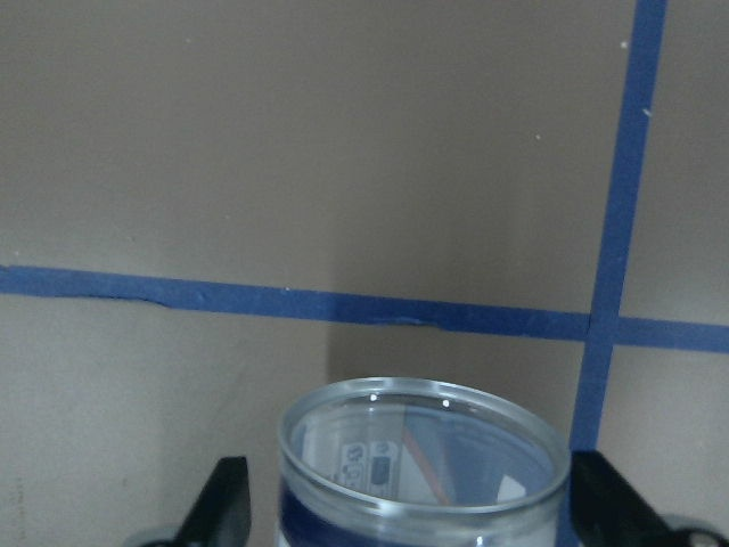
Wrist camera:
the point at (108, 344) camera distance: 17.2cm.
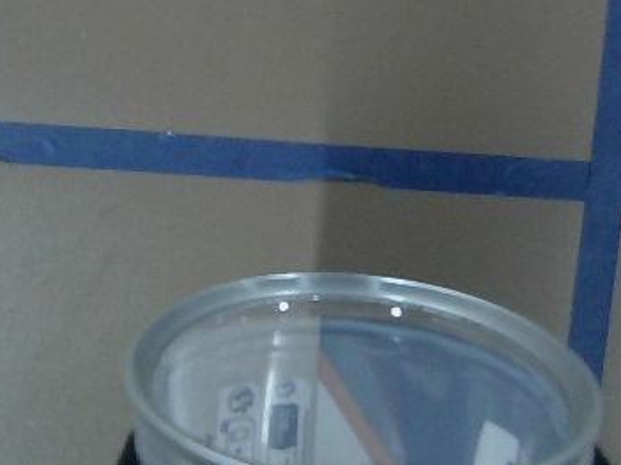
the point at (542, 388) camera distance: 19.8cm.
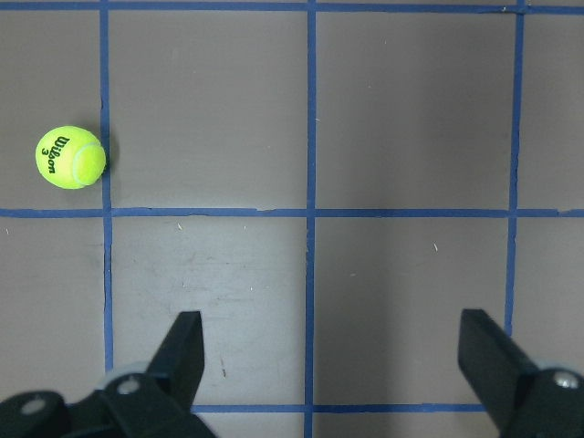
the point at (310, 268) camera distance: 50.7cm.
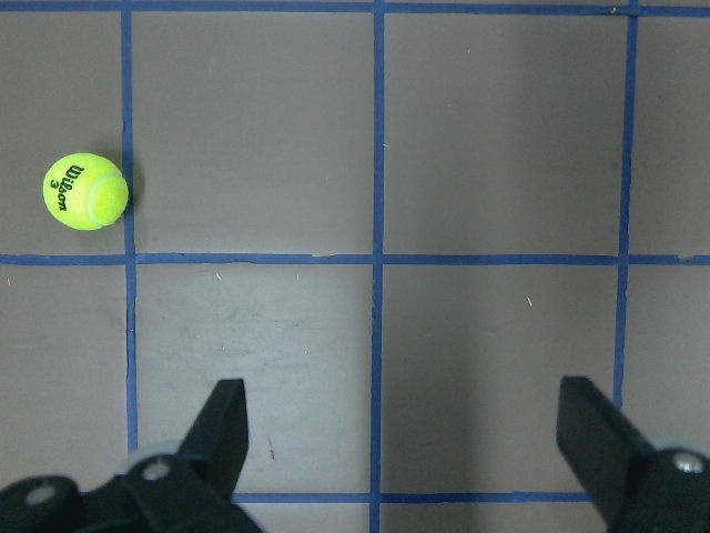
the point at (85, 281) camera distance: 50.0cm.
